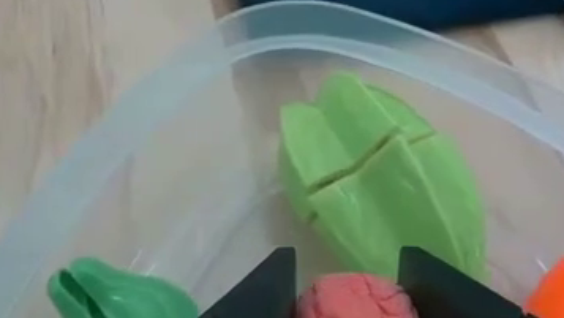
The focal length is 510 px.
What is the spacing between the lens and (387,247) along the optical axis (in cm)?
14.1

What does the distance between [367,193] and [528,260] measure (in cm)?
7.9

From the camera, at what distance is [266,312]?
7.4 centimetres

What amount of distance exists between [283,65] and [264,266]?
0.140m

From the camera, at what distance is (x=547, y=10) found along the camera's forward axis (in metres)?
0.261

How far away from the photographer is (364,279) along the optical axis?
0.318 feet

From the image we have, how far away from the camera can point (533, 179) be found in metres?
0.205

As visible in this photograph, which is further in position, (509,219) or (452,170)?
(509,219)

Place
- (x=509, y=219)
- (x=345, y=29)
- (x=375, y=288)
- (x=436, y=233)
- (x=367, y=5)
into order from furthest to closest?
(x=367, y=5)
(x=509, y=219)
(x=345, y=29)
(x=436, y=233)
(x=375, y=288)

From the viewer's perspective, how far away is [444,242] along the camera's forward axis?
13.7 centimetres

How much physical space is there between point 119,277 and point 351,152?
0.233ft

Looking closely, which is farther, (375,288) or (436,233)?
(436,233)

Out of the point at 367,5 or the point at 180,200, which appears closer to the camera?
the point at 180,200

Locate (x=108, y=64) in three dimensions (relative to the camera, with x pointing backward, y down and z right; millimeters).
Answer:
(-209, -37, -69)

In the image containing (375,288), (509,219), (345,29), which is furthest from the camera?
(509,219)

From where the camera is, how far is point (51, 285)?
4.57 inches

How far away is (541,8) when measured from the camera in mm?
259

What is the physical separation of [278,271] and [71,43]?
0.532 feet

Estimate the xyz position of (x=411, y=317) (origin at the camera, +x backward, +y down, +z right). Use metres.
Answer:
(-0.089, 0.028, 0.023)

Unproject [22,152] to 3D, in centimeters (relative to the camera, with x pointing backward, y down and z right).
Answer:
(-18.1, -0.2, -9.0)

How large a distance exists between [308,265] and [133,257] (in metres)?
0.056

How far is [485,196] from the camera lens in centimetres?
19.7

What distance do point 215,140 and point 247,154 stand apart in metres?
0.013
